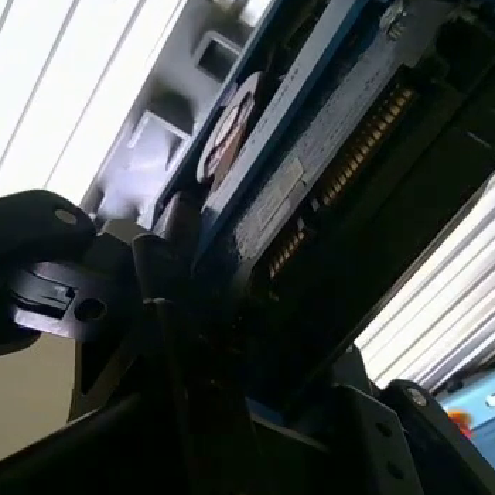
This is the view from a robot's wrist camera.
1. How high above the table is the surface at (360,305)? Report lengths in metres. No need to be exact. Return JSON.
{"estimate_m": 0.36}
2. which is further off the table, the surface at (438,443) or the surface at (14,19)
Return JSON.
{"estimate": "surface at (438,443)"}
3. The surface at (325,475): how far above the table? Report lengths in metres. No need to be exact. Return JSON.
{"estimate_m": 0.38}
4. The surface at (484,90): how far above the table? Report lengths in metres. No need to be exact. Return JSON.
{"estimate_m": 0.35}
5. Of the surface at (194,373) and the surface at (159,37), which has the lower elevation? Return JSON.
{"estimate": "surface at (159,37)"}
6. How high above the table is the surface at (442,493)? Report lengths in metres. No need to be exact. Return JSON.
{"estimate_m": 0.37}
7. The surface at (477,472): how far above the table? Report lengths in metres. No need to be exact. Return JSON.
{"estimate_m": 0.37}
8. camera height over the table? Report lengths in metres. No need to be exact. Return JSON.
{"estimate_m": 0.44}
